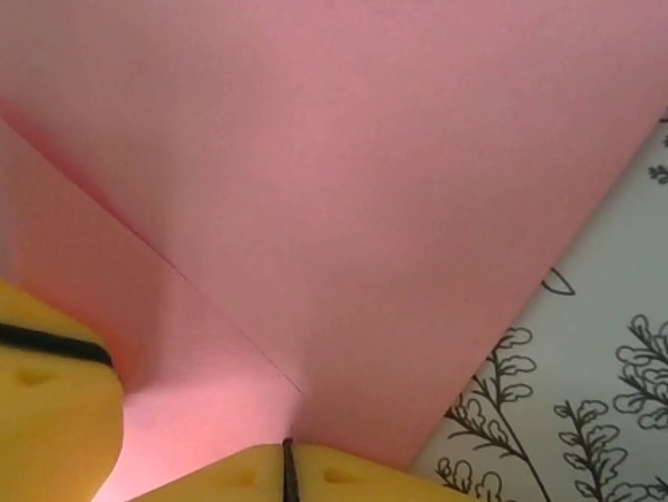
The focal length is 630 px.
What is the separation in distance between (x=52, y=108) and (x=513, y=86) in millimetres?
72

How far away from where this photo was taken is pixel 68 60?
0.095 m

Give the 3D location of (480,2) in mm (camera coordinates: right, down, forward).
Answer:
(16, -27, 68)

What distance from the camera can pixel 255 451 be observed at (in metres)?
0.086

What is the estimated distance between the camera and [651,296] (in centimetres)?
6.9

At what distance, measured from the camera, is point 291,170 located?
8.3 cm

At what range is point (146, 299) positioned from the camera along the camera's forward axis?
0.324ft

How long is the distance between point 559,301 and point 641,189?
0.015 metres

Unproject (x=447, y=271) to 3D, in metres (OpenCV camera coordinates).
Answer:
(0.013, 0.002, 0.077)

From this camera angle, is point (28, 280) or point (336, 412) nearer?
point (336, 412)

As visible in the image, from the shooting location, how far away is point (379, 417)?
3.36 inches

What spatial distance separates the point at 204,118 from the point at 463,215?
0.038 meters

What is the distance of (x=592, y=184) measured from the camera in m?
0.068

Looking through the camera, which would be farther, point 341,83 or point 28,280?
point 28,280

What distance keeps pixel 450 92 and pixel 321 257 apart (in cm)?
2.7

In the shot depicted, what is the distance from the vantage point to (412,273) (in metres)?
0.079

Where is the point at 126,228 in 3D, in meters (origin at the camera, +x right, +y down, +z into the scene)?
(-0.033, -0.004, 0.097)

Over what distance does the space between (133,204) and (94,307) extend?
21 millimetres

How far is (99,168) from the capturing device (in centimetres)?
9.7

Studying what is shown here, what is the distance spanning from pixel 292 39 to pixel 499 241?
1.39 inches
